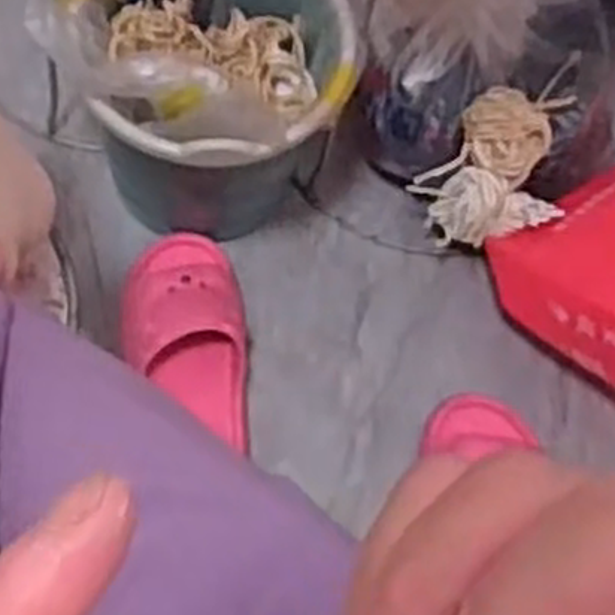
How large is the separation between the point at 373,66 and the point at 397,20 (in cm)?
5.4

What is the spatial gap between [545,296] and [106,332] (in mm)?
407

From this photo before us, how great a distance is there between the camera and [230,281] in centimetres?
112.2

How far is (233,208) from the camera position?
1112 mm

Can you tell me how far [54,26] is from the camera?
0.929 m

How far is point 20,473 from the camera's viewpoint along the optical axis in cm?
58.0

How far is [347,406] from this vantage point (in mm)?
1121

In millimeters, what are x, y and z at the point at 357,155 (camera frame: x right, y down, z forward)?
(54, -164, 1265)

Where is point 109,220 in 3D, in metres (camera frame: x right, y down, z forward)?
(-0.200, -0.087, 1.170)

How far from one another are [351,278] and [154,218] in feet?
0.672

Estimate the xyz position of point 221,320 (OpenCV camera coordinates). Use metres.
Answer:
(-0.077, 0.010, 1.046)

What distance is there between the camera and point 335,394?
1126 millimetres

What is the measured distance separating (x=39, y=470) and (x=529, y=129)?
689 millimetres

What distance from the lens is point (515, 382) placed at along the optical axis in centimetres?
114.8

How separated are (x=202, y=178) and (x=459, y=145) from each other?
267mm

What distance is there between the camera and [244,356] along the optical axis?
111.7cm

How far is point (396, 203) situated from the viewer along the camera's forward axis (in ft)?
4.029

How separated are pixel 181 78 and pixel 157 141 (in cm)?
5.5
